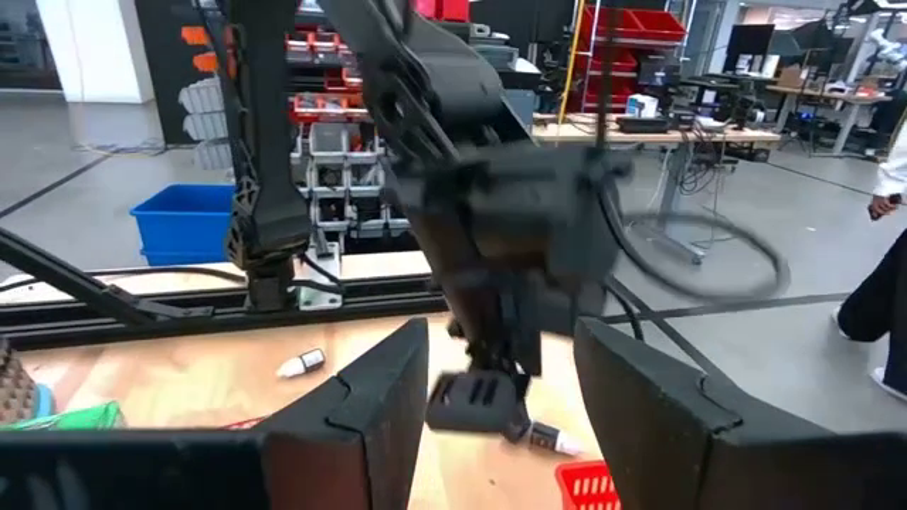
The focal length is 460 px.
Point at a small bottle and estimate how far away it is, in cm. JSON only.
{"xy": [303, 363], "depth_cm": 47.5}
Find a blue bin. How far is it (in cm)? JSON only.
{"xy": [184, 214], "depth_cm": 197.8}
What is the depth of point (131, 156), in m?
3.769
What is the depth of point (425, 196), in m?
0.262
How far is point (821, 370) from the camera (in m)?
1.824
